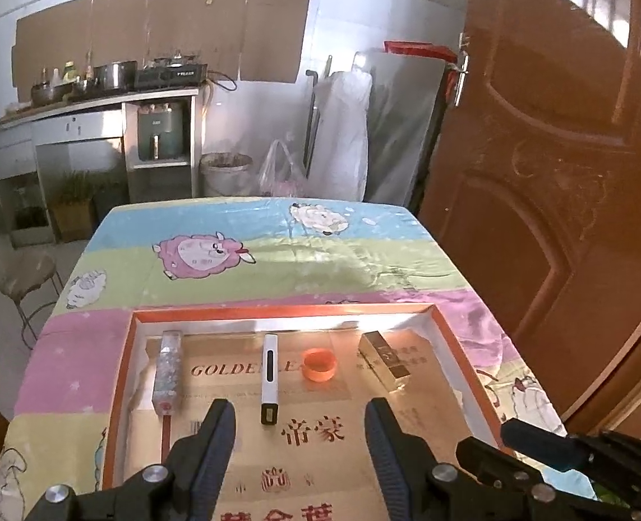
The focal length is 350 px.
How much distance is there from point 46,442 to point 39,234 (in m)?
1.85

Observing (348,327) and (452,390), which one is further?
(348,327)

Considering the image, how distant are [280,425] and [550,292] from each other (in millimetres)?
611

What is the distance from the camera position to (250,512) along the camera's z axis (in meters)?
0.18

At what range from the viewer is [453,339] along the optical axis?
0.31m

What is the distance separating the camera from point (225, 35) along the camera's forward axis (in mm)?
1582

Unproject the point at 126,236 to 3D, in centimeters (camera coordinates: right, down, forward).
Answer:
(-27.6, -4.4, 44.0)

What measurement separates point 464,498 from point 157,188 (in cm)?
179.0

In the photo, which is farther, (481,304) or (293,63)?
(293,63)

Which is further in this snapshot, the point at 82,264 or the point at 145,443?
the point at 82,264

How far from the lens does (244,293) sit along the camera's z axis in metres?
0.37

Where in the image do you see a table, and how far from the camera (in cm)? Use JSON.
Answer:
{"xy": [206, 285], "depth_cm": 36.9}

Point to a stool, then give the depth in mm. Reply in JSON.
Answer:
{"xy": [29, 277], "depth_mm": 854}

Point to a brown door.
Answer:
(587, 151)

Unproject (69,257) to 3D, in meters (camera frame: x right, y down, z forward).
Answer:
(-1.244, -0.068, 1.391)

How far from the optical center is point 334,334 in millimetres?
328

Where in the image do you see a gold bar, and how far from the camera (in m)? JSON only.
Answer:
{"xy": [383, 362], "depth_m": 0.285}

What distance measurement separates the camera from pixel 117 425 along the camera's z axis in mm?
192

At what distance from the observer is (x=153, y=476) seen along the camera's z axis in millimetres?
65

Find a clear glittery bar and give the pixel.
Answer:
(167,372)

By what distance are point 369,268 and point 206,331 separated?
0.754 feet

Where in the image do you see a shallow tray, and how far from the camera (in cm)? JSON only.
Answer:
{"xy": [121, 409], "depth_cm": 20.6}

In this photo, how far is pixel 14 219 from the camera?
1365 millimetres
